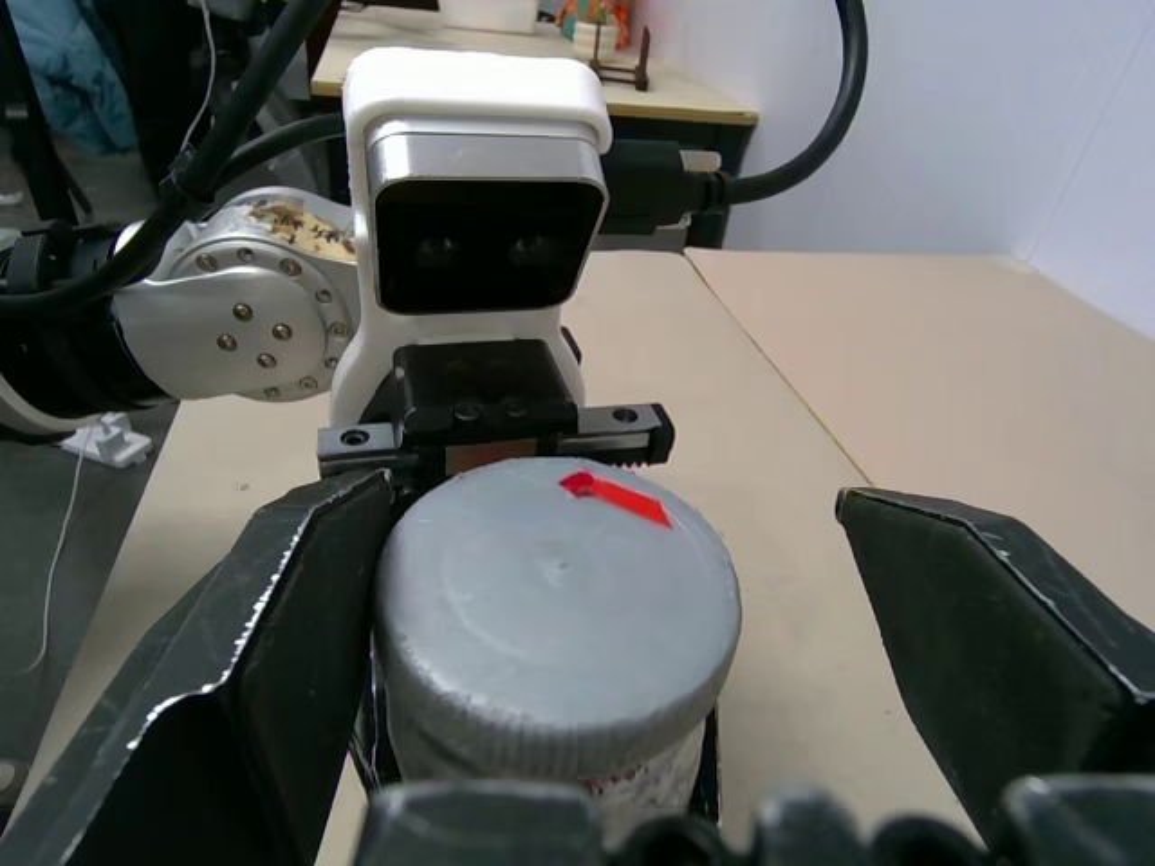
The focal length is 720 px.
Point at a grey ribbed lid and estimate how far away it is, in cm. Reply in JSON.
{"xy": [560, 630], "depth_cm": 8.2}
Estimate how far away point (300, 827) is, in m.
0.065
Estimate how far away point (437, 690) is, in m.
0.076
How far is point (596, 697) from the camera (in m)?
0.075
